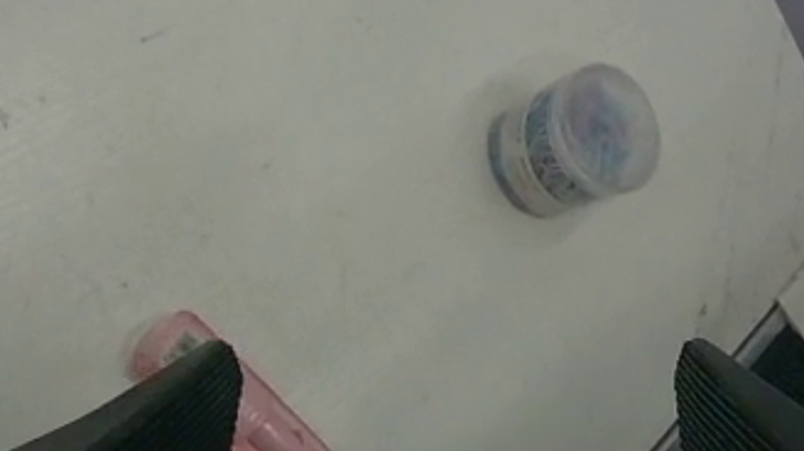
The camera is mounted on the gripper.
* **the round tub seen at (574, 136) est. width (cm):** 5.6
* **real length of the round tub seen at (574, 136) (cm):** 8.2
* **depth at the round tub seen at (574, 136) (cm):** 41.4
